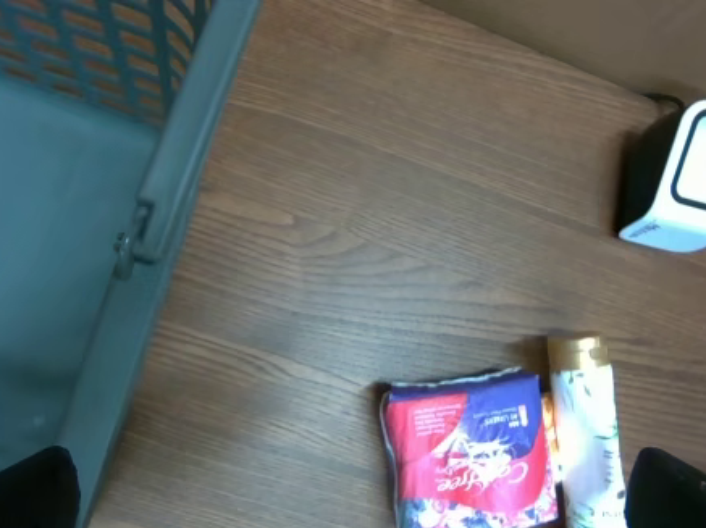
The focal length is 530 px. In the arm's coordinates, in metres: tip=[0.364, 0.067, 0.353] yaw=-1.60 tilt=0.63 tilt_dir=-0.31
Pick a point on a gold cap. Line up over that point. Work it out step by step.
Gold cap: pixel (575, 349)
Spot straight below the gripper: (255, 393)
Offset right in the picture ≈ 0.263 m
Offset up in the picture ≈ 0.039 m
Picture right, in the arm's axes = (cos(yaw), sin(yaw)) = (cos(-1.60), sin(-1.60)) = (-0.029, -1.000)
Picture up, in the arm's axes = (-sin(yaw), cos(yaw)) = (1.000, -0.029)
Move = offset right · picture right + offset up · picture up = 0.263 · (-0.029, -1.000) + 0.039 · (1.000, -0.029) = (0.031, -0.264) m
New position = tip + move = (0.364, 0.067) + (0.031, -0.264) = (0.395, -0.197) m
Distance to move = √(0.031² + (-0.264)²) = 0.266 m
Lined up before the move (within 0.02 m)? 0.266 ≥ 0.02, so no
